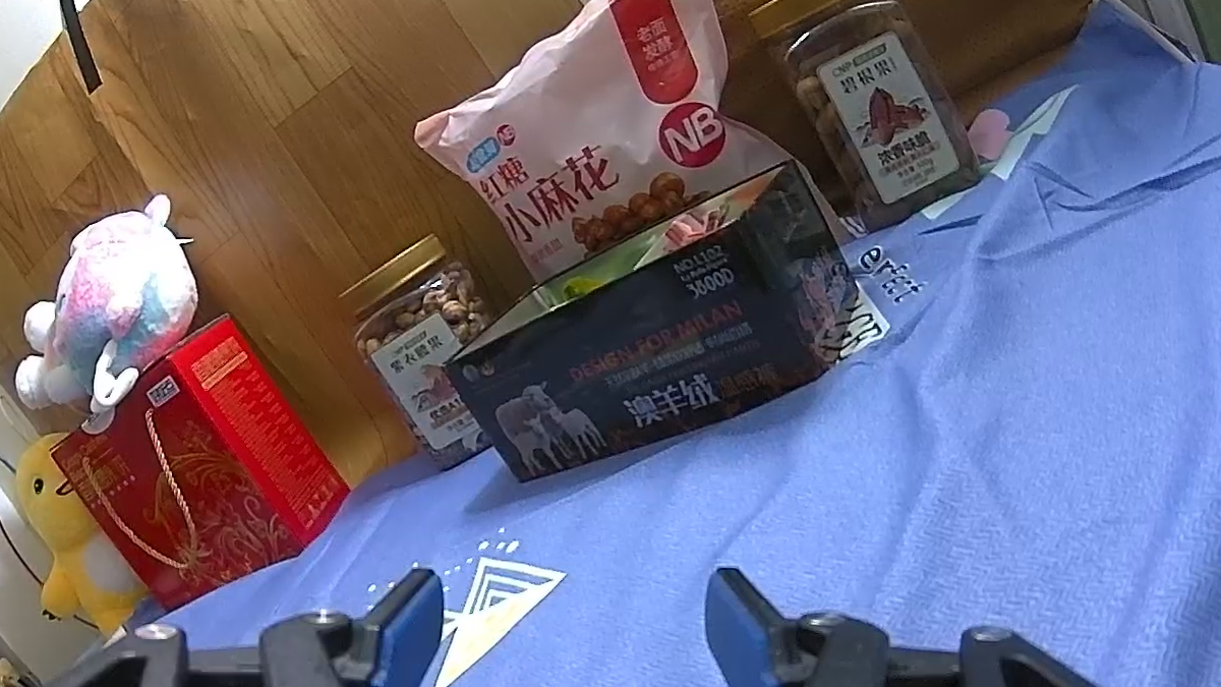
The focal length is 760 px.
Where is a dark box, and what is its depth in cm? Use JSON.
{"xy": [723, 304], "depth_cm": 32.5}
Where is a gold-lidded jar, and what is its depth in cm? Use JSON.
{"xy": [859, 70], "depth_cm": 40.7}
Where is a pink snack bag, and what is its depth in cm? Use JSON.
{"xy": [604, 130], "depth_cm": 47.5}
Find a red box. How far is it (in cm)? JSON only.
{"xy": [243, 493], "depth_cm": 56.2}
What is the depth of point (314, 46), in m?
0.533
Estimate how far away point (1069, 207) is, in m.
0.295
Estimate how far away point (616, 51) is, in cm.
46.5
